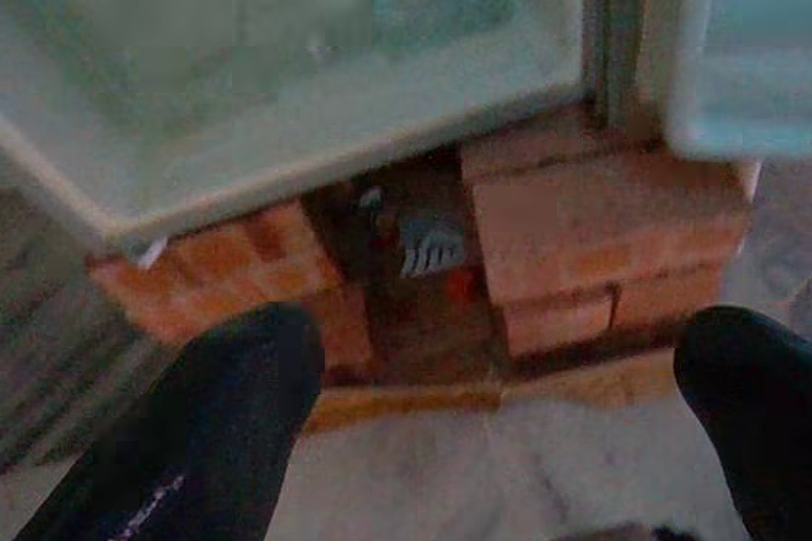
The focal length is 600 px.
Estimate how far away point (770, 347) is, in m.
0.082
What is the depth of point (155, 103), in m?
0.493
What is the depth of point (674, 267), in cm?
46.8
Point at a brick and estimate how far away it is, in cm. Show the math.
Position in the image: (545, 324)
Edge pixels: (507, 332), (611, 313)
Size in the image = √((611 - 507)² + (332 - 313)²) = 106 px
Physical size ≈ 9.0 cm
Distance from the camera = focal length × physical size / size in the image = 600 × 9.0 / 106 = 50.9 cm
